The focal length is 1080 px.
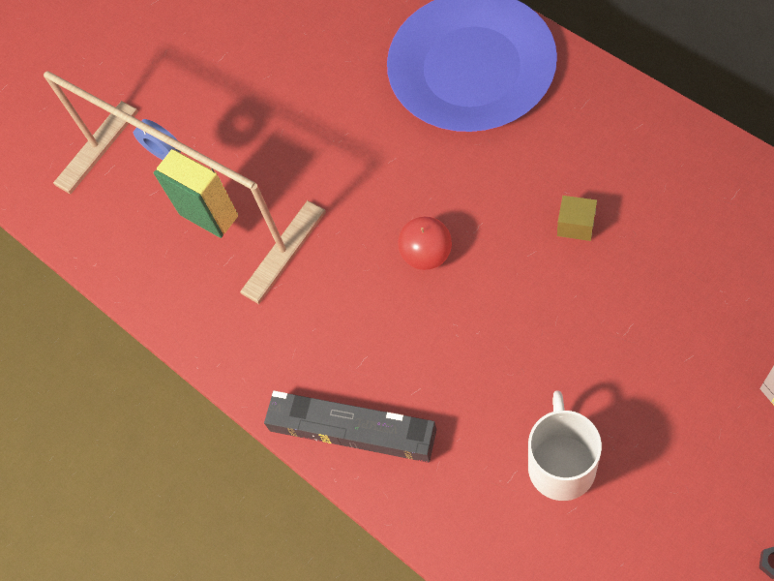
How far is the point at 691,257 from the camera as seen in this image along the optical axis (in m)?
1.40

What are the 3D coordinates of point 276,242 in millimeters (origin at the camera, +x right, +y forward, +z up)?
(-147, 1431, 64)

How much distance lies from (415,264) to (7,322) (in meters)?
1.34

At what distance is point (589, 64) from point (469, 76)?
171mm

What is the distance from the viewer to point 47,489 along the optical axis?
7.317ft

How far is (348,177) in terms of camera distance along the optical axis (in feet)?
4.95

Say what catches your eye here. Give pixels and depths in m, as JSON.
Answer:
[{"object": "block", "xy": [577, 218], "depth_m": 1.394}, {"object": "sponge", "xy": [196, 193], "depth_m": 1.338}]

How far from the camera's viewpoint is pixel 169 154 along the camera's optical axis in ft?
4.49

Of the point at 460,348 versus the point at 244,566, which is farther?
the point at 244,566

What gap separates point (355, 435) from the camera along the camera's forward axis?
1314 mm

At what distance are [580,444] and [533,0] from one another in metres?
0.89

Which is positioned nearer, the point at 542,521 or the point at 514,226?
the point at 542,521

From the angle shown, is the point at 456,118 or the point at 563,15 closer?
the point at 456,118

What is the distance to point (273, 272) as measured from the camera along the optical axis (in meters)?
1.45

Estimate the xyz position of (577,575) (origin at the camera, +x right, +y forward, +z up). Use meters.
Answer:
(0.221, 1.252, -0.331)

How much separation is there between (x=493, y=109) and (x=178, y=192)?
1.504 feet

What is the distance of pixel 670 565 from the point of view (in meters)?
1.24

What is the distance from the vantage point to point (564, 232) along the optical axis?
4.657ft
